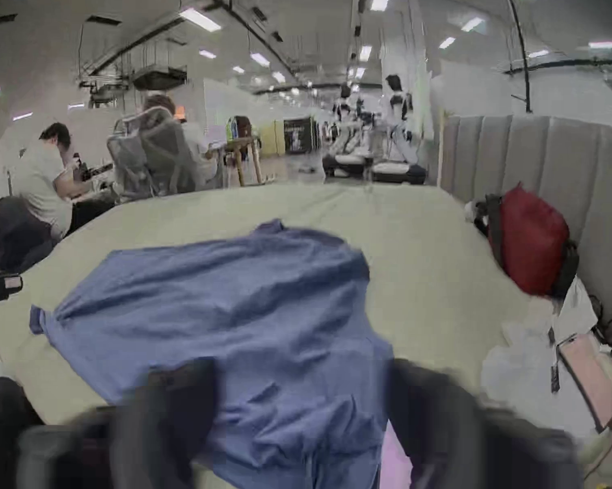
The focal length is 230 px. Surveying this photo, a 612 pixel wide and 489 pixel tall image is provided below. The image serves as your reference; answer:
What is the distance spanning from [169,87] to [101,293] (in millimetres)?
8007

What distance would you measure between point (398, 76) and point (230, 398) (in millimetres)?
3334

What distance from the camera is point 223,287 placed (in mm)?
368

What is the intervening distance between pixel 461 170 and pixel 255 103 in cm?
800.8

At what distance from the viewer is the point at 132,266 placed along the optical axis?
464 millimetres

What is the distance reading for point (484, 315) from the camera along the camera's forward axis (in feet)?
0.913

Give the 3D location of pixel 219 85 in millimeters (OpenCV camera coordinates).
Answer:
(-2728, -5094, 5925)

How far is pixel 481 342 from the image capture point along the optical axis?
0.235 metres

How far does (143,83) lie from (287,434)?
7998 mm

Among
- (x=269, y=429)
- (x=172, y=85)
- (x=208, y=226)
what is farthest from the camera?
(x=172, y=85)

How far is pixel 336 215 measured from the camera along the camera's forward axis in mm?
680

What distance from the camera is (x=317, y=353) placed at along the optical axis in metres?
0.248

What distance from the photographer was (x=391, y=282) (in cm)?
37.8

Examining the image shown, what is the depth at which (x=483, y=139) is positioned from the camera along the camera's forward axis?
0.576m

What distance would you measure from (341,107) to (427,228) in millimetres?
3372

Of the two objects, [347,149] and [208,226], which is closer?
[208,226]

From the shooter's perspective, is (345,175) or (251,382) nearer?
(251,382)

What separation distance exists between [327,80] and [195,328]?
26.553ft

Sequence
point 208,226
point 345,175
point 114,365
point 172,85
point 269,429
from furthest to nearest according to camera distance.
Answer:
point 172,85 → point 345,175 → point 208,226 → point 114,365 → point 269,429

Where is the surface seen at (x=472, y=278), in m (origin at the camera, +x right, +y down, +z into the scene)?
(0.317, 0.061, 0.363)

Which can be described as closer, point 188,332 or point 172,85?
point 188,332

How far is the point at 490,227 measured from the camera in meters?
0.425

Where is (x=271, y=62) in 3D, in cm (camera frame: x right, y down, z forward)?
(-113.5, -605.8, 611.8)
